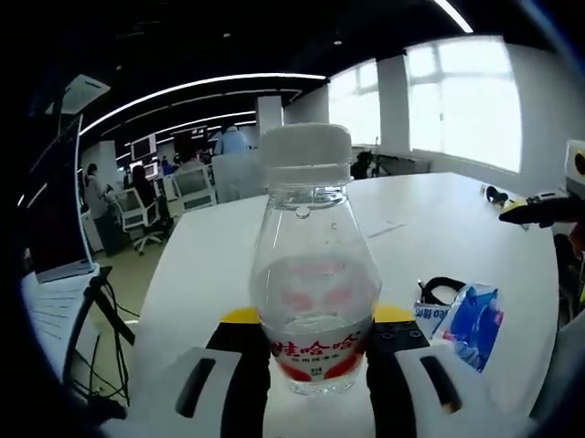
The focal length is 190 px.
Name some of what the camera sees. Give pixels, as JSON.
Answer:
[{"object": "clear water bottle", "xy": [313, 274]}, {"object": "tissue pack", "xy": [470, 314]}]

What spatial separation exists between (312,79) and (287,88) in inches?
32.14

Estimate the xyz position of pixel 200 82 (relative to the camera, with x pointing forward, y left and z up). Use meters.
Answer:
(2.537, 2.157, 2.768)

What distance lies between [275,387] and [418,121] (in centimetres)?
306.8

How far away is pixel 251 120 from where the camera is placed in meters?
5.239

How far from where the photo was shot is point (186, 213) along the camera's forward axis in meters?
0.788

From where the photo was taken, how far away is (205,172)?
74.53 inches

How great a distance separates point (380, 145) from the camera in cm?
297.1

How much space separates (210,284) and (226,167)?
0.899 metres

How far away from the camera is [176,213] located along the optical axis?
287.4 cm

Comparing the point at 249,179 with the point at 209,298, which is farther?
the point at 249,179

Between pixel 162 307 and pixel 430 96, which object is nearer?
pixel 162 307

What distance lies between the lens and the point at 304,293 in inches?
2.42

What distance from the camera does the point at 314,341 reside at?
0.065 meters

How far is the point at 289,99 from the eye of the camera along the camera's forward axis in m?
5.286

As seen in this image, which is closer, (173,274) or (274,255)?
(274,255)

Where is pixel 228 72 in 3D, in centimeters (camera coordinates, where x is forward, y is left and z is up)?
(271.2, 167.0, 304.9)

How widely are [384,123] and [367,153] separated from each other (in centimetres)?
85.2
